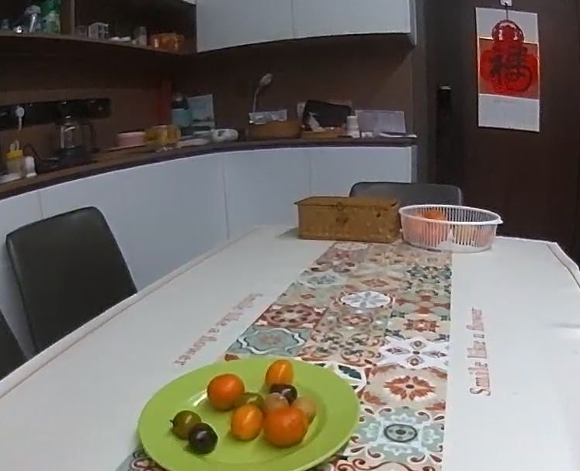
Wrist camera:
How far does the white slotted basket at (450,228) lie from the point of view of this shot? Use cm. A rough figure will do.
110
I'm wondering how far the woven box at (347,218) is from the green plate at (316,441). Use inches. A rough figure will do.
34
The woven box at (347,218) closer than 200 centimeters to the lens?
yes
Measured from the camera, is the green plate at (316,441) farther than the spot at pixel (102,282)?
no
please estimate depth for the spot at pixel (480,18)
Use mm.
2250
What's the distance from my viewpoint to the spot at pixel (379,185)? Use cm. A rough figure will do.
154
